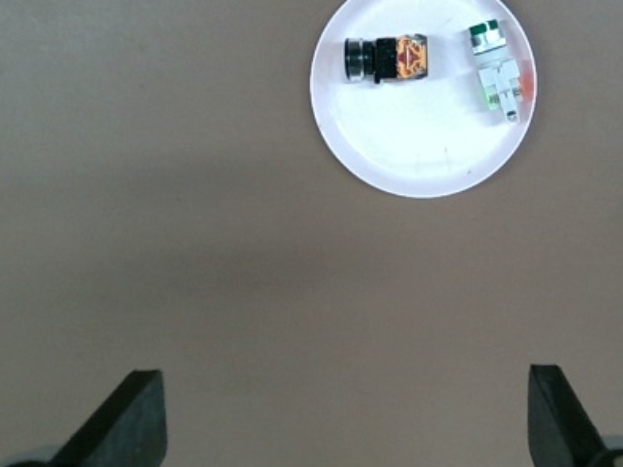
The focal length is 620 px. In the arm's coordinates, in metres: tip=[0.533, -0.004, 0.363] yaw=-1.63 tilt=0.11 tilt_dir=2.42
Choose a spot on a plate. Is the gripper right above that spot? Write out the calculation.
Plate: pixel (425, 137)
Going straight down, the gripper lands at: (407, 145)
Error right in the image ≈ 0.015 m
Error up in the image ≈ 0.006 m
Image right, in the arm's axes = (cos(yaw), sin(yaw)) = (cos(-1.63), sin(-1.63)) = (-0.059, -0.998)
Image up, in the arm's axes = (-sin(yaw), cos(yaw)) = (0.998, -0.059)
Move = error right × image right + error up × image up = 0.015 × (-0.059, -0.998) + 0.006 × (0.998, -0.059) = (0.005, -0.015) m
Goal = tip + move = (0.533, -0.004) + (0.005, -0.015) = (0.538, -0.019) m
Length of the move = √(0.005² + (-0.015)²) = 0.016 m
Lined up (within 0.02 m)? 0.016 < 0.02, so yes
